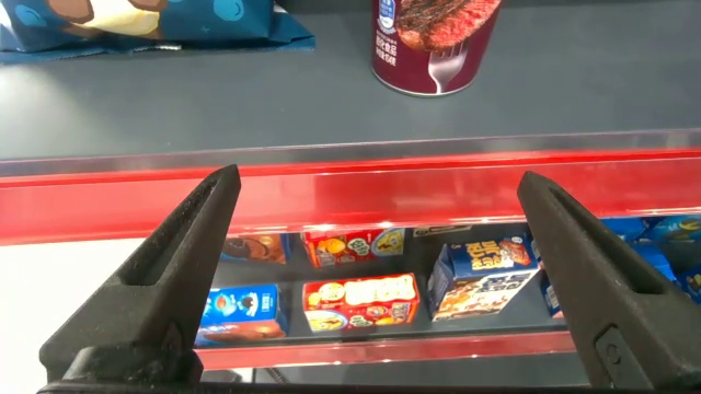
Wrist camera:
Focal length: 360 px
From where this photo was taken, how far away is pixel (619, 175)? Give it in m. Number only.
0.196

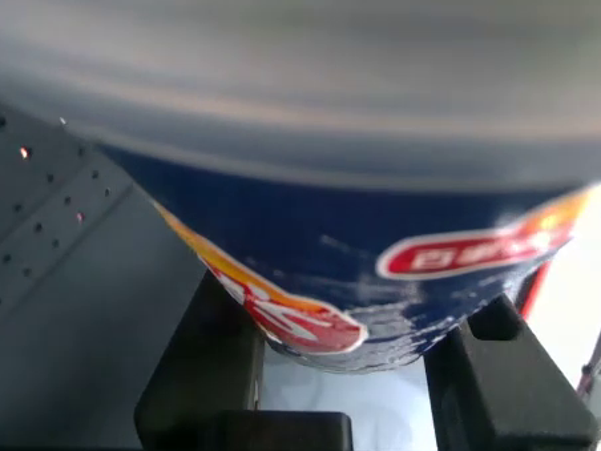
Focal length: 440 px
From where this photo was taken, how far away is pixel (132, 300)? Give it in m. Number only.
0.292

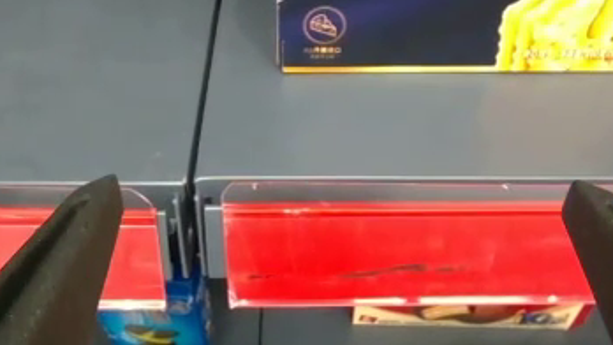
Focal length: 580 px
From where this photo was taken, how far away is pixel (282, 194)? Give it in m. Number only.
0.210

